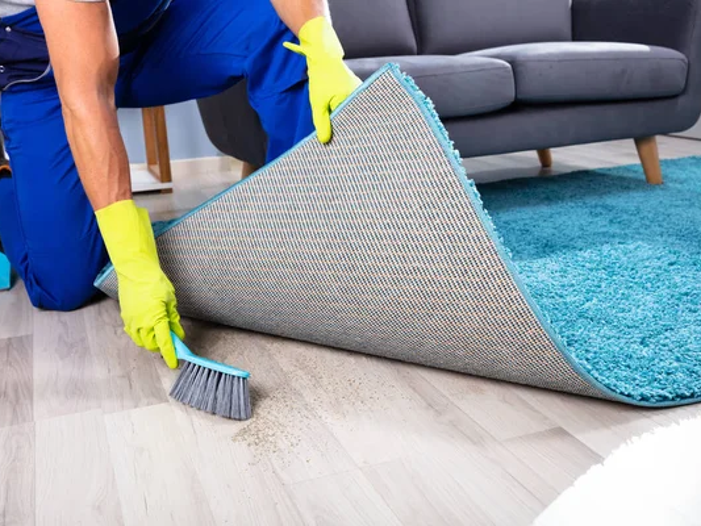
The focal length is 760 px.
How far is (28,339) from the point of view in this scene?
4.24ft

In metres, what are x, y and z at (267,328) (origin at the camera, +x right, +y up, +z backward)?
(-0.13, -0.10, -1.21)

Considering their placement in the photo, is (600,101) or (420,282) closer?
(420,282)

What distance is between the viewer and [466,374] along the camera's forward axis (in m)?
1.08

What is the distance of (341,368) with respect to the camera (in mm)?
1118

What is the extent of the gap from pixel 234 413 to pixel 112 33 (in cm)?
58

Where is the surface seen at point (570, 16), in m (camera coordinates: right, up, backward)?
(0.79, 0.89, -2.77)

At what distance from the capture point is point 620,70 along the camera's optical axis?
2122 mm

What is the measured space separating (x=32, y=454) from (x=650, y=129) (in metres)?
1.95

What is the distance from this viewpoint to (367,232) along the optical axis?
1.01 meters

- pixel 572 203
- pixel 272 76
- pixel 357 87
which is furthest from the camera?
pixel 572 203

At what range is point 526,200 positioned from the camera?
2.17 metres

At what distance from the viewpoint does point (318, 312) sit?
1.10 m

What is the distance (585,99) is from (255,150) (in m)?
0.92

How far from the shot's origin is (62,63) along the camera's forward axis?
109 cm

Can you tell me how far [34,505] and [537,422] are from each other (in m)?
0.58

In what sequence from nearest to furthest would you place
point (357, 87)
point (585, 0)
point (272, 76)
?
point (357, 87) < point (272, 76) < point (585, 0)

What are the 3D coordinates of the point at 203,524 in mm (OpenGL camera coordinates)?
(-148, -262, -766)

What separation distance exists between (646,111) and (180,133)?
1.65 m

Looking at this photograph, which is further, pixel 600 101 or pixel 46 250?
pixel 600 101

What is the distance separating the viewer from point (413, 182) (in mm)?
953

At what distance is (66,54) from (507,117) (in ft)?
4.23

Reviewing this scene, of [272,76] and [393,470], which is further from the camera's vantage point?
[272,76]
